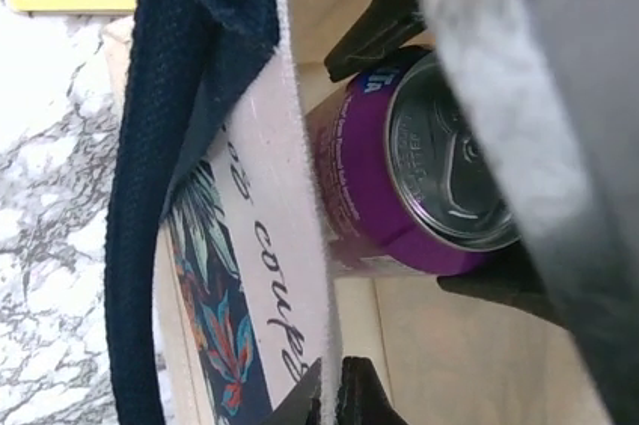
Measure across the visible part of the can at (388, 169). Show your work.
True size ≈ 5.6 cm
Edges: (348, 85), (438, 275)
Size in the image = √((438 − 348)² + (275 − 85)²) = 210 px
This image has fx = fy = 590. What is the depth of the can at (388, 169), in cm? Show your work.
Distance = focal length × true size ÷ size in the image = 590 × 5.6 ÷ 210 = 15.7 cm
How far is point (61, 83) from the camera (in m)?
0.304
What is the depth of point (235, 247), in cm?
18.0
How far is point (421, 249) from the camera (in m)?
0.157
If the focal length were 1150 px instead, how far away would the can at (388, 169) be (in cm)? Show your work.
Distance = focal length × true size ÷ size in the image = 1150 × 5.6 ÷ 210 = 30.7 cm
